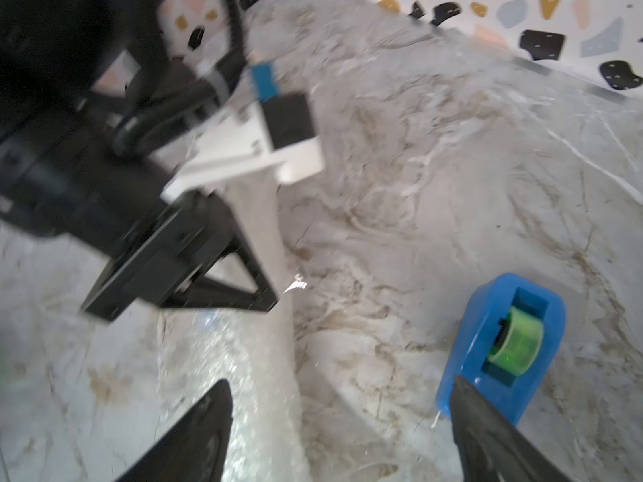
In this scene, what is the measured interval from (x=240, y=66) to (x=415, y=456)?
0.932 ft

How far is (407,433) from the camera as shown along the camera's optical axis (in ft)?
0.728

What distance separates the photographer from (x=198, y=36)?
1.839ft

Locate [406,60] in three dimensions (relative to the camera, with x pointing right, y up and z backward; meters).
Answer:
(0.128, 0.251, -0.392)

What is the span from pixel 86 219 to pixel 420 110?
1.179ft

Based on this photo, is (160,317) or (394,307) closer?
(394,307)

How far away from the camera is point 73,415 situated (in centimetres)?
29.0

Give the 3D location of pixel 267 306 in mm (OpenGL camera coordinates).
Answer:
(-41, -47, -214)

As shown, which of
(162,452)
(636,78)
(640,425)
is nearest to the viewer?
(162,452)

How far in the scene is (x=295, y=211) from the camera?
12.95 inches

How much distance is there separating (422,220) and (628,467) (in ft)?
0.775

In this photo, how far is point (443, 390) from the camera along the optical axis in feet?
0.702

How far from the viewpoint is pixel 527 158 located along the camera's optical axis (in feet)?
0.959

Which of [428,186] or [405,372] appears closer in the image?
[405,372]

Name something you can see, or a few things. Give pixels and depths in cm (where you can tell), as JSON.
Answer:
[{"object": "blue tape dispenser", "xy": [503, 333], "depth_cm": 19.2}, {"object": "bubble wrap", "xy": [220, 358]}]

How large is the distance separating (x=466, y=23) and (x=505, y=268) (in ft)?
1.230

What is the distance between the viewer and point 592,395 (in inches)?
7.98

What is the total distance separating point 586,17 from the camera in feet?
0.989
